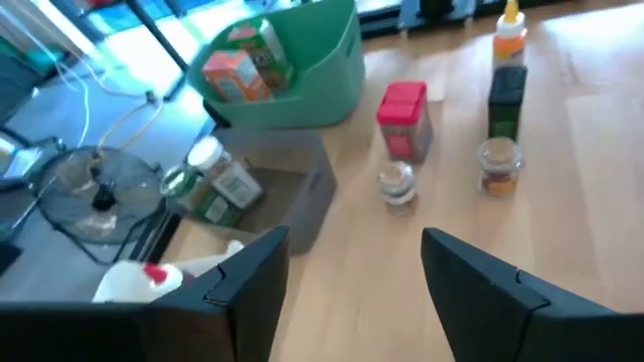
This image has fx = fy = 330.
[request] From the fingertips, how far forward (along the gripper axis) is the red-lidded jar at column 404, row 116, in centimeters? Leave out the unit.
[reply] 26.8
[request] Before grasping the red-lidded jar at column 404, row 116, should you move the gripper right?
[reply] Yes
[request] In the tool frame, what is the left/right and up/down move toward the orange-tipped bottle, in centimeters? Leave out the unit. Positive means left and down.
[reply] -19.7, -10.0
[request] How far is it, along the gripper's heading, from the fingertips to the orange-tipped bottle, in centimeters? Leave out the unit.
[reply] 30.5
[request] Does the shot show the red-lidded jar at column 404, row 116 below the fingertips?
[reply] No
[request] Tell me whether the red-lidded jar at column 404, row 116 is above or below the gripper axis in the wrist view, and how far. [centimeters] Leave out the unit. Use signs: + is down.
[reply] -0.3
